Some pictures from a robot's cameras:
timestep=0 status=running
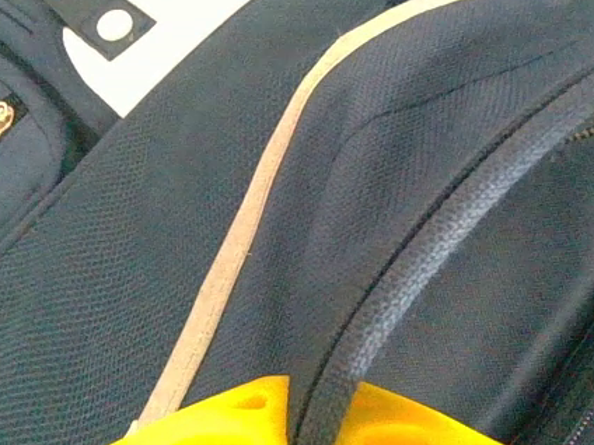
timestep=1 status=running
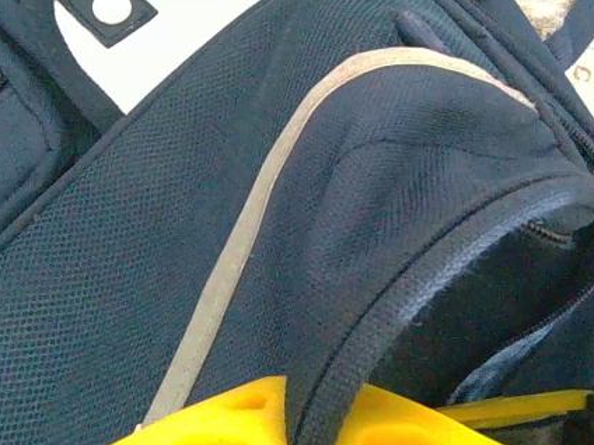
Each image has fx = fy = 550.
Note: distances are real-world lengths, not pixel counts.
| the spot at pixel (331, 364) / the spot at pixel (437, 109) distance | 6 centimetres |
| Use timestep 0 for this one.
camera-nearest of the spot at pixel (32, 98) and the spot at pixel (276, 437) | the spot at pixel (276, 437) |
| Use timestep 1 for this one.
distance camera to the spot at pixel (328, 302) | 8 centimetres |
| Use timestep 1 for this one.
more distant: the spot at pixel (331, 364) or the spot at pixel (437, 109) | the spot at pixel (437, 109) |
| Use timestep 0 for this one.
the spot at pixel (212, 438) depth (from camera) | 7 centimetres |
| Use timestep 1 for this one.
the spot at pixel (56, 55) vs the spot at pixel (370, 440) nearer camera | the spot at pixel (370, 440) |
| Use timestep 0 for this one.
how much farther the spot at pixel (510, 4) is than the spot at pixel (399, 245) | 4 centimetres |
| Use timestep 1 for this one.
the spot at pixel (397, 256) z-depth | 8 centimetres |
